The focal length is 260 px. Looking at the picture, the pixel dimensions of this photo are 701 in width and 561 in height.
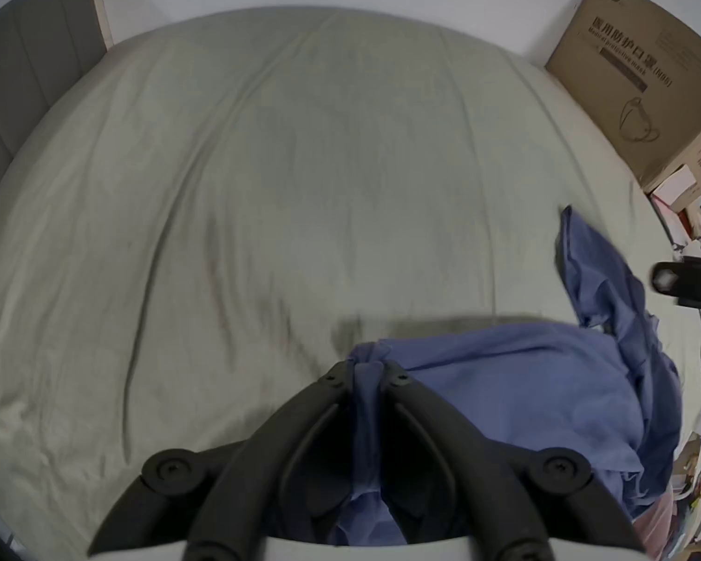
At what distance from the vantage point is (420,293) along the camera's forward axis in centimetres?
18.3

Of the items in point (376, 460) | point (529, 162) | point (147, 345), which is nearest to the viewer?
point (376, 460)

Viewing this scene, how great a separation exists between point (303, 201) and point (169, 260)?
0.113 metres

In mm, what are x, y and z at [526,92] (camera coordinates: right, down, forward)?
(369, -390, 374)

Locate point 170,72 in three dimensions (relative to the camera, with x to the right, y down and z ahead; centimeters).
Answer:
(-28.8, -31.0, 25.8)

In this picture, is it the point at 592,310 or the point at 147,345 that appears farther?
the point at 592,310

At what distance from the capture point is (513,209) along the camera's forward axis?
22.7cm

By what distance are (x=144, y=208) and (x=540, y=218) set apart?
384mm

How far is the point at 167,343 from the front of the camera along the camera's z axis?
0.485 feet

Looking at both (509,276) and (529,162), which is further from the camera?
(529,162)

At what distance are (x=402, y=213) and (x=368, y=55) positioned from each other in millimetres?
318

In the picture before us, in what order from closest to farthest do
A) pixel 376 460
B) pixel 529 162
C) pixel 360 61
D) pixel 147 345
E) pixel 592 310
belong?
1. pixel 376 460
2. pixel 147 345
3. pixel 592 310
4. pixel 529 162
5. pixel 360 61

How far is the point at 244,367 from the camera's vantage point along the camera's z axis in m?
0.152

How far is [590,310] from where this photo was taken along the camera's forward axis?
0.634 feet

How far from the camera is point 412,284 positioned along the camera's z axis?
185mm

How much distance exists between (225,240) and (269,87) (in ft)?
0.704

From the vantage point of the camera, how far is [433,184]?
221 millimetres

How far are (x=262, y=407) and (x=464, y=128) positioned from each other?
34.4cm

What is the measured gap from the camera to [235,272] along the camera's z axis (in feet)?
0.562

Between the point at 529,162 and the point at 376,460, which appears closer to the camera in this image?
the point at 376,460

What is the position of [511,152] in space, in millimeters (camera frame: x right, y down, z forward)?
(202, -158, 264)

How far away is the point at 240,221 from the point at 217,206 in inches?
1.01

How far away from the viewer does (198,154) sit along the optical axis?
202 mm
